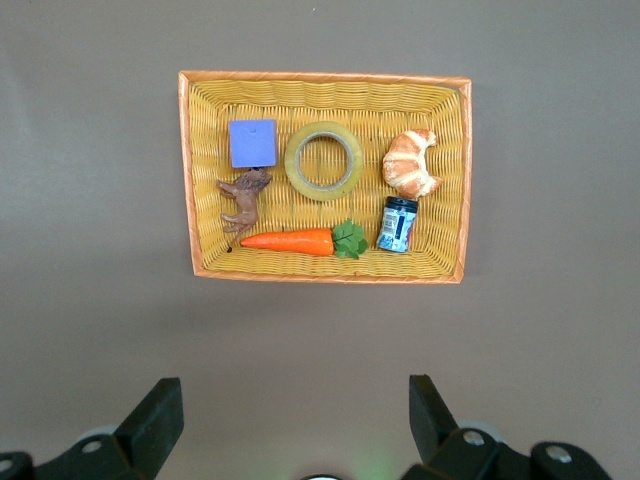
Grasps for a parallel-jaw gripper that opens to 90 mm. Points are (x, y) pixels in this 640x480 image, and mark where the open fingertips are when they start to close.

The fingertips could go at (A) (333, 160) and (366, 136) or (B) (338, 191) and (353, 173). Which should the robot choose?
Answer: A

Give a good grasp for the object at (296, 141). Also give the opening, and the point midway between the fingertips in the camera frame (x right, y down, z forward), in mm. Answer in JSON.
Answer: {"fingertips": [[339, 166], [367, 172]], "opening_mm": 43, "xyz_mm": [46, -107, 573]}

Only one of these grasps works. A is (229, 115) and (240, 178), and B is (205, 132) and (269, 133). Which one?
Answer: A

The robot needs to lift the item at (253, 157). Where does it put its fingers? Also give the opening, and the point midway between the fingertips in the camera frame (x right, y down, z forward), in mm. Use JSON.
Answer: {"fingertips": [[227, 146], [284, 144]], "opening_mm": 80, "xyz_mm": [-93, -136, 547]}

